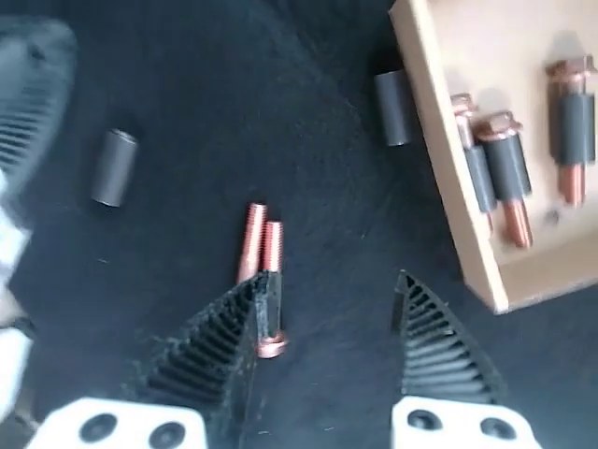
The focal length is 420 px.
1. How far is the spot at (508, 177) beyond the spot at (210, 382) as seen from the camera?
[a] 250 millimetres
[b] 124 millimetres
b
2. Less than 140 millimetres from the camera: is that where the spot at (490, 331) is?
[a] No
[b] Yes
a
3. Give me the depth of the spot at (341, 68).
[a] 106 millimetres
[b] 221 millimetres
b
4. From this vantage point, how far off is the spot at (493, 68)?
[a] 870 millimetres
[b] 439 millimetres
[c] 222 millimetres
c
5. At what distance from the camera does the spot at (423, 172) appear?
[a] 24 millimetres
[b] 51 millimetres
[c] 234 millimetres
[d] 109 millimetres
c
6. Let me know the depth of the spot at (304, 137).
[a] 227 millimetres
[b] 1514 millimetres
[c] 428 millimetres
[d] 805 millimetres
a
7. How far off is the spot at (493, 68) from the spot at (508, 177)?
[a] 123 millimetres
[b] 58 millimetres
b
